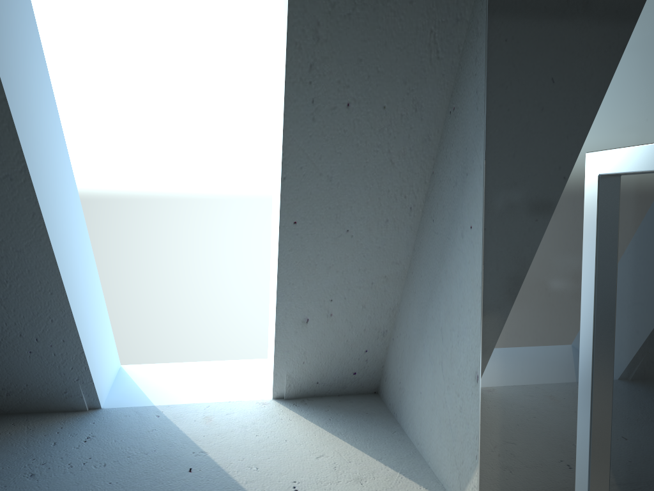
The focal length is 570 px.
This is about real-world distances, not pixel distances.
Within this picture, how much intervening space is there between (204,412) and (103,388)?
1.41 feet

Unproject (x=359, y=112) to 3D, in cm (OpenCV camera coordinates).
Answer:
(9, -35, 149)

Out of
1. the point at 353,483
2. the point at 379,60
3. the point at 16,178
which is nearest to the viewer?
the point at 379,60

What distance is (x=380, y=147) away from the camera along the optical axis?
157 centimetres

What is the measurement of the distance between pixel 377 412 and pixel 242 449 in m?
0.57

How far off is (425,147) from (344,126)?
244 millimetres

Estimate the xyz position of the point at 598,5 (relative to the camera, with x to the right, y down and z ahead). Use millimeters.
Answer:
(421, -371, 877)

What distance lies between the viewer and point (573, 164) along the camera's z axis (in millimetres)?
950

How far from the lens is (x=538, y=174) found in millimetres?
1062

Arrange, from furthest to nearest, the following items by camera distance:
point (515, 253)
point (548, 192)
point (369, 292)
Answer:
point (369, 292), point (515, 253), point (548, 192)

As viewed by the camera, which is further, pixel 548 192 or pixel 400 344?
pixel 400 344

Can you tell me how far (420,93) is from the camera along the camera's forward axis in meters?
1.48

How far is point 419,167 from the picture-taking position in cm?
164

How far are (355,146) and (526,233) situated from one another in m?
0.60

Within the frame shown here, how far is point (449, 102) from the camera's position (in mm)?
1507

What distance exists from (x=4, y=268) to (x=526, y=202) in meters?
1.49

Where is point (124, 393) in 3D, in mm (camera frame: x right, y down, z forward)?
(-832, 606, 2323)

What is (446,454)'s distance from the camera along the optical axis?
1.57 m

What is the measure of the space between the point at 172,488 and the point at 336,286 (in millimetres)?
788

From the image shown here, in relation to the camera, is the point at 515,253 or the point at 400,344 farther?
the point at 400,344

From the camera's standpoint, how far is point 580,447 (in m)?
0.72

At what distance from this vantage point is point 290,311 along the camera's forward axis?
1.97m

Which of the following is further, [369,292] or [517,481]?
[369,292]
